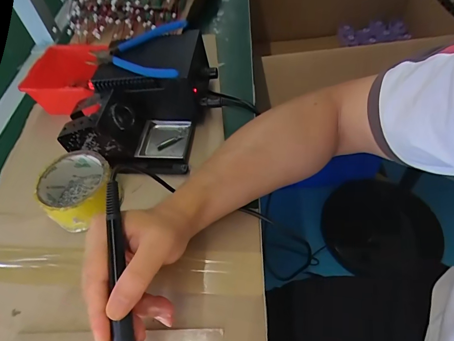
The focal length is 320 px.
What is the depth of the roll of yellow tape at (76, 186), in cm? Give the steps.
Opposite edges: (72, 151), (72, 232)
Physical size ≈ 9.6 cm
Size in pixels = 232 - 151 = 81 px
Depth = focal length * physical size / size in pixels = 320 * 9.6 / 81 = 37.9 cm
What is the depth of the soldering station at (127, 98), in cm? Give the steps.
Opposite edges: (196, 29), (152, 173)
Physical size ≈ 20.9 cm
Size in pixels = sqrt((196 - 152)^2 + (173 - 29)^2) = 151 px
Depth = focal length * physical size / size in pixels = 320 * 20.9 / 151 = 44.3 cm
